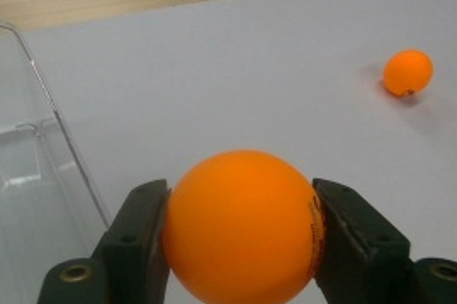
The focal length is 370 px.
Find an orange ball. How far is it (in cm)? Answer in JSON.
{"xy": [410, 67], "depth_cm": 31.9}
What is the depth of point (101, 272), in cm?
6.9
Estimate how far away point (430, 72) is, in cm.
32.1
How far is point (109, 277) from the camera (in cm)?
7.3
